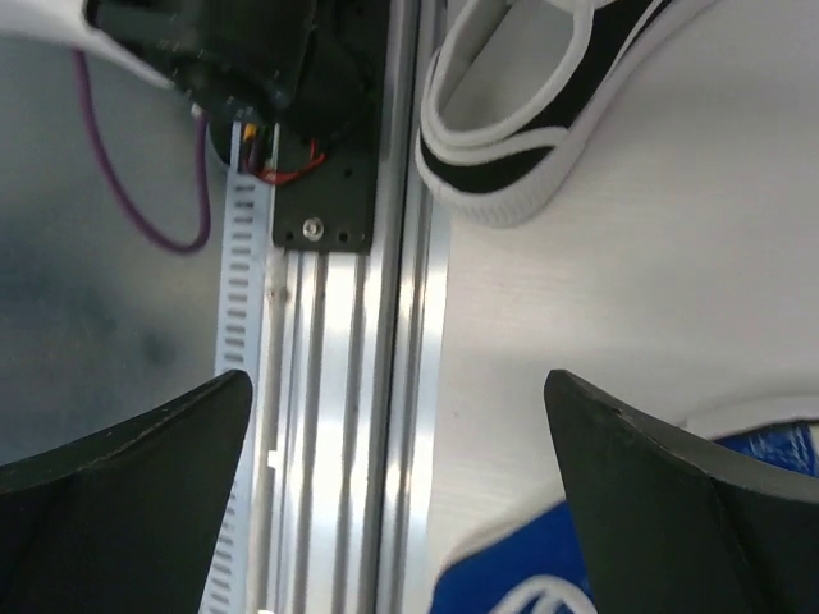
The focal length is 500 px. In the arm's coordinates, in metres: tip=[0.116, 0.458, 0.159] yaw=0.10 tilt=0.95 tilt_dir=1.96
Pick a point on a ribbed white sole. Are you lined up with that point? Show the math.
Ribbed white sole: pixel (513, 205)
Where the gripper would land if it went straight down: (492, 352)
Offset right in the image ≈ 0.017 m
Offset up in the image ≈ 0.076 m
Image right, in the arm's axes = (cos(yaw), sin(yaw)) = (cos(0.10), sin(0.10)) = (0.995, 0.100)
Image up, in the arm's axes = (-sin(yaw), cos(yaw)) = (-0.100, 0.995)
Move = offset right × image right + offset up × image up = 0.017 × (0.995, 0.100) + 0.076 × (-0.100, 0.995) = (0.009, 0.077) m
Goal = tip + move = (0.116, 0.458) + (0.009, 0.077) = (0.125, 0.535) m
Length of the move = √(0.009² + 0.077²) = 0.078 m
Lined up (within 0.02 m)? 0.078 ≥ 0.02, so no
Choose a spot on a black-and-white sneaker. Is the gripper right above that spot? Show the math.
Black-and-white sneaker: pixel (525, 77)
Where the gripper would land if it went straight down: (492, 352)
Offset right in the image ≈ 0.019 m
Offset up in the image ≈ 0.153 m
Image right, in the arm's axes = (cos(yaw), sin(yaw)) = (cos(0.10), sin(0.10)) = (0.995, 0.100)
Image up, in the arm's axes = (-sin(yaw), cos(yaw)) = (-0.100, 0.995)
Move = offset right × image right + offset up × image up = 0.019 × (0.995, 0.100) + 0.153 × (-0.100, 0.995) = (0.004, 0.154) m
Goal = tip + move = (0.116, 0.458) + (0.004, 0.154) = (0.120, 0.612) m
Length of the move = √(0.004² + 0.154²) = 0.154 m
Lined up (within 0.02 m)? 0.154 ≥ 0.02, so no
